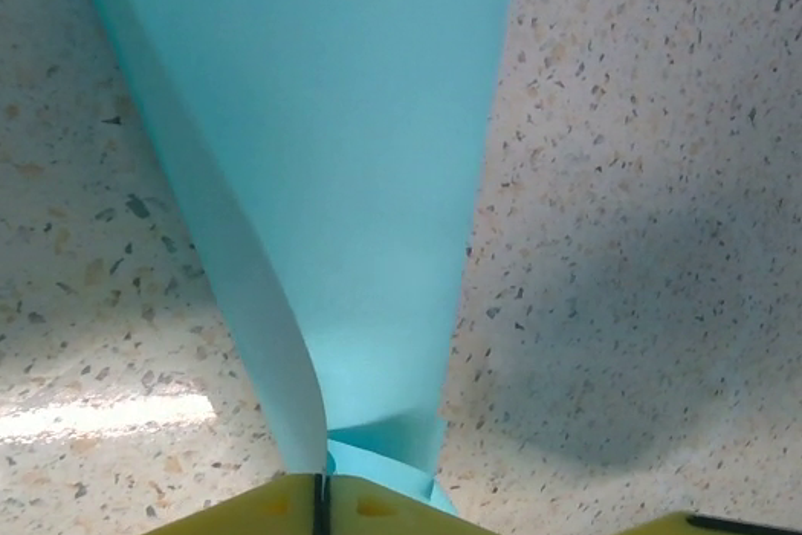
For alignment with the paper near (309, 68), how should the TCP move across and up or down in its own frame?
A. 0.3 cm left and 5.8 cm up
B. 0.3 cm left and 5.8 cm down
A
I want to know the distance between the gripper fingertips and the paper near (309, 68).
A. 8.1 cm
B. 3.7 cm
A
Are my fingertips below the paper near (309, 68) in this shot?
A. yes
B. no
A
